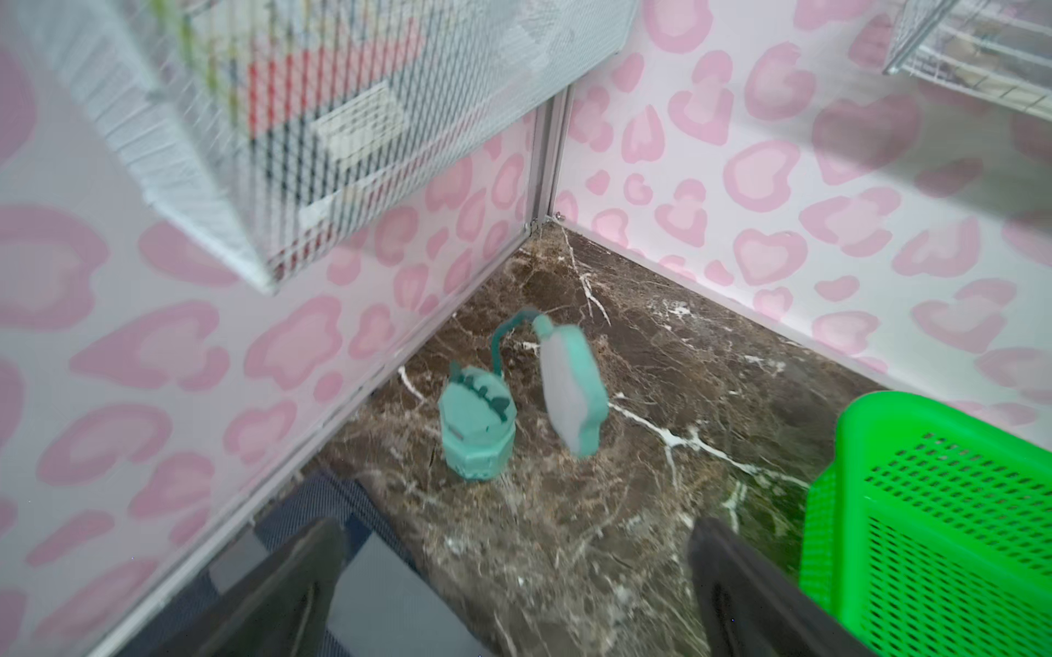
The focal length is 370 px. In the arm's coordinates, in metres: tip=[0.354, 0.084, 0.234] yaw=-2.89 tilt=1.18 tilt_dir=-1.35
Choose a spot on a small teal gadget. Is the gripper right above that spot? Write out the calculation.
Small teal gadget: at (479, 421)
Where the gripper would land: (490, 617)
Gap right in the picture ≈ -0.015 m
Gap up in the picture ≈ 0.097 m
Picture right, in the arm's axes = (cos(yaw), sin(yaw)) = (cos(-2.89), sin(-2.89)) = (-0.969, -0.249)
Picture up, in the arm's axes = (-sin(yaw), cos(yaw)) = (0.249, -0.969)
Move = gap right · picture right + gap up · picture up = -0.015 · (-0.969, -0.249) + 0.097 · (0.249, -0.969) = (0.039, -0.090) m
Goal = tip + move = (0.354, 0.084) + (0.039, -0.090) = (0.393, -0.006) m
Distance to move = √(0.039² + (-0.090)²) = 0.098 m
Lined up (within 0.02 m)? 0.098 ≥ 0.02, so no
